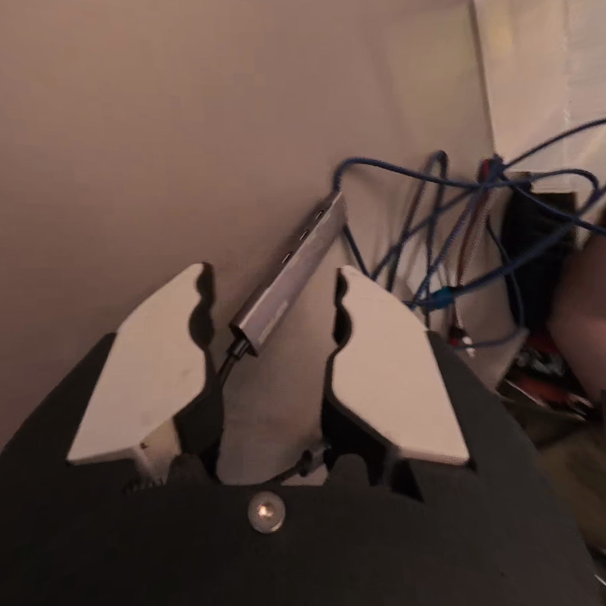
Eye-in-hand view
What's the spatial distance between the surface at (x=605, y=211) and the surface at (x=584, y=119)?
0.165 m
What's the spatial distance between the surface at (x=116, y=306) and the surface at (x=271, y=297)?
0.069 m
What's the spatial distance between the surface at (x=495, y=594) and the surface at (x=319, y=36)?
0.212 m
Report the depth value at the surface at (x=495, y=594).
0.046 m
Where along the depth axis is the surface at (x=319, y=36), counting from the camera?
0.161 m
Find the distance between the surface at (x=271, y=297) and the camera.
0.150 m
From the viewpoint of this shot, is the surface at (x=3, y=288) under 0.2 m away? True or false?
True
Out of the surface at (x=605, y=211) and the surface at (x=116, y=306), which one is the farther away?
The surface at (x=605, y=211)
